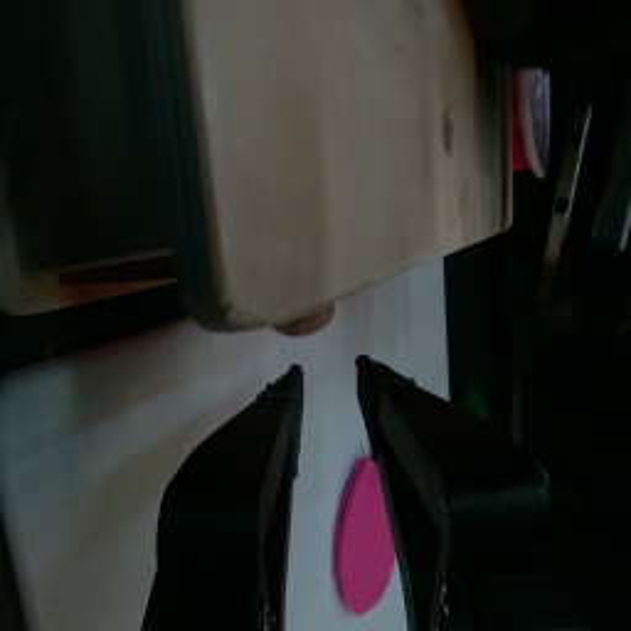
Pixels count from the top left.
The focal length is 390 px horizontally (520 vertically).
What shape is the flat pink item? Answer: A rounded oval.
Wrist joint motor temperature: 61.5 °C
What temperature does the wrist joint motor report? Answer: The wrist joint motor reports 61.5 °C.
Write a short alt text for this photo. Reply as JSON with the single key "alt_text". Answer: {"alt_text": "Dim view past two dark gripper fingers toward a pale wooden object above a white surface."}
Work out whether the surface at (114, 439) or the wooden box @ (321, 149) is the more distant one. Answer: surface at (114, 439)
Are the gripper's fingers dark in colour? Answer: Yes, the gripper's fingers are dark.
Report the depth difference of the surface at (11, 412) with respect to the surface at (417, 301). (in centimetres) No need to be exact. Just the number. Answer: -23
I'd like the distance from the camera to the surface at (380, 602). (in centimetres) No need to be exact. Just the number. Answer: 30
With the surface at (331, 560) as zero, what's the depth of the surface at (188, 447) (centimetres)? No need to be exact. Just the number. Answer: -8
